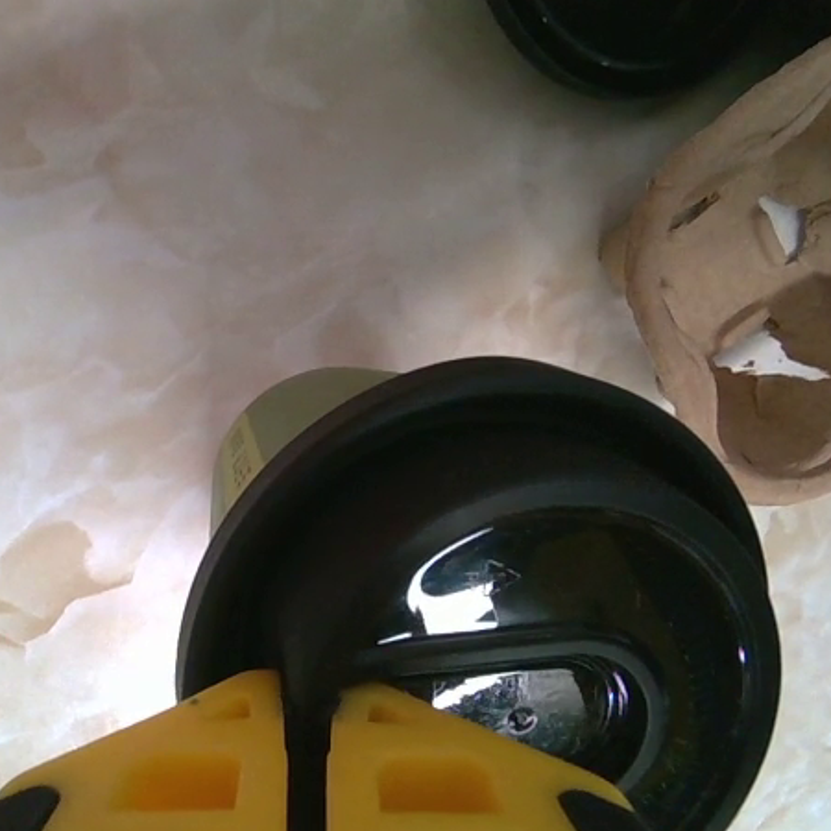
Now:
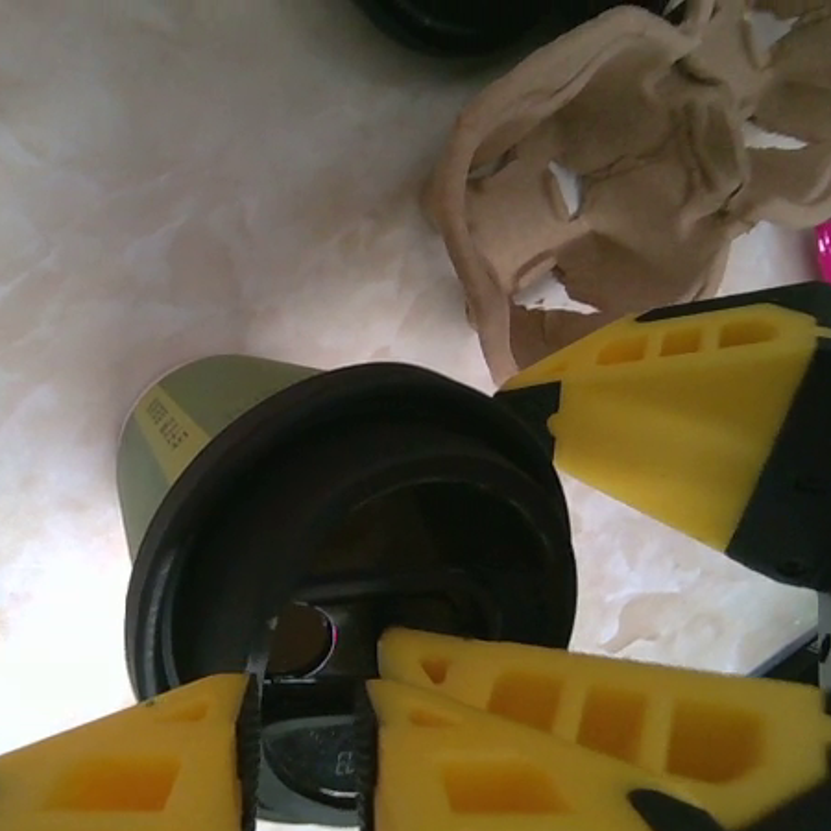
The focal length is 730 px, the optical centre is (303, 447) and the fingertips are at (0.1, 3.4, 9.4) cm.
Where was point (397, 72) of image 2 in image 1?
[570, 121]
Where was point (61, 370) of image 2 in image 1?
[210, 471]
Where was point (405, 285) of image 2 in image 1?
[583, 355]
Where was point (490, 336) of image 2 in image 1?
[689, 411]
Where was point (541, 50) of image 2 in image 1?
[762, 85]
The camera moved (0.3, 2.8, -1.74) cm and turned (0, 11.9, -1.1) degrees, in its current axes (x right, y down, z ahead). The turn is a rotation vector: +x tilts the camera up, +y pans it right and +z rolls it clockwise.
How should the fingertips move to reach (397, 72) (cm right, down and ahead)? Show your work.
Same point in image 1: (570, 121)
Lens distortion: small
Corrected for the turn = (570, 121) rotated by (0, -11.9, 1.1) degrees = (414, 141)
Parallax in y = 141 - 72 = 69 px
Pixels from centre = 141 - 447 = -306 px
Depth = (focal length * move down - pixels from centre * move ahead) / parallax = (730 * 2.8 - (-306) * (-1.74)) / 69 = (2044 - 532.44) / 69 = 1511.56 / 69 = 21.9 cm
Right of the camera ~ 2.9 cm
Down from the camera ~ -11.4 cm
From the fingertips = (right, down, depth) - fingertips = (2.9, -11.4, 21.9) - (0.1, 3.4, 9.4) = (2.8, -14.8, 12.5) cm
Would closing now pinch that exact spot? no
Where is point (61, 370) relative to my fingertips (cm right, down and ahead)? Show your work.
Same point in image 1: (210, 471)
Lens distortion: small
Corrected for the turn = (210, 471) rotated by (0, -11.9, 1.1) degrees = (49, 469)
Parallax in y = 469 - 370 = 99 px
Pixels from centre = 469 - 447 = 22 px
Depth = (focal length * move down - pixels from centre * move ahead) / parallax = (730 * 2.8 - 22 * (-1.74)) / 99 = (2044 - (-38.28)) / 99 = 2082.28 / 99 = 21.0 cm
Right of the camera = (x - centre x) * depth / focal length = (61 - 303) * 21.0 / 730 = -7.0 cm
Down from the camera = (y - centre y) * depth / focal length = (370 - 447) * 21.0 / 730 = -2.2 cm
From the fingertips = (right, down, depth) - fingertips = (-7.0, -2.2, 21.0) - (0.1, 3.4, 9.4) = (-7.1, -5.6, 11.6) cm
Would closing now pinch that exact spot? no
